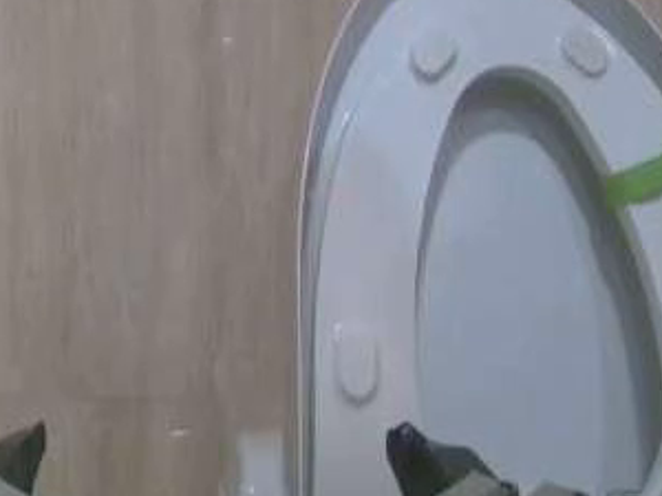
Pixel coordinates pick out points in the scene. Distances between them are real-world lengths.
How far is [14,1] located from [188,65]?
22.2cm

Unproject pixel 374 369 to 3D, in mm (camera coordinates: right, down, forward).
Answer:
(29, 70, 573)

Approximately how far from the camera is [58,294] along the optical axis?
849 mm

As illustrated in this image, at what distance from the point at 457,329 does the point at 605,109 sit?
186mm

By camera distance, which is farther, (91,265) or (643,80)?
(91,265)

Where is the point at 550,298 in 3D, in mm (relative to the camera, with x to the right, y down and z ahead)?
(188, 33, 687)

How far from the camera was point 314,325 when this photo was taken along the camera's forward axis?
0.579m

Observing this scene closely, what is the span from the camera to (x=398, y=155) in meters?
0.619

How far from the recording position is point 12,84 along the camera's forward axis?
2.693ft

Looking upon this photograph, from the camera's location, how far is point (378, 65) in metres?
0.639

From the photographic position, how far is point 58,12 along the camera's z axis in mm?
828

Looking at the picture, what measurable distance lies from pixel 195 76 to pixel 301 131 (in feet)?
0.465

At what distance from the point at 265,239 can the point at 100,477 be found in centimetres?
30.7

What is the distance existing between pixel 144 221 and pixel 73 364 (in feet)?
0.530

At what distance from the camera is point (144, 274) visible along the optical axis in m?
0.872

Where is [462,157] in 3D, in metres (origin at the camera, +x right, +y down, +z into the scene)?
(0.112, -0.062, 0.680)

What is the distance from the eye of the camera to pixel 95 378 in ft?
2.837

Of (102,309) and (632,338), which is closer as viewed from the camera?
(632,338)

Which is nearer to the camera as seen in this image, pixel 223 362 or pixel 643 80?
pixel 643 80

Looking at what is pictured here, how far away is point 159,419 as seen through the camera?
0.887 metres

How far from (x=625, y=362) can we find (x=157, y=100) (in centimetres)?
54.0
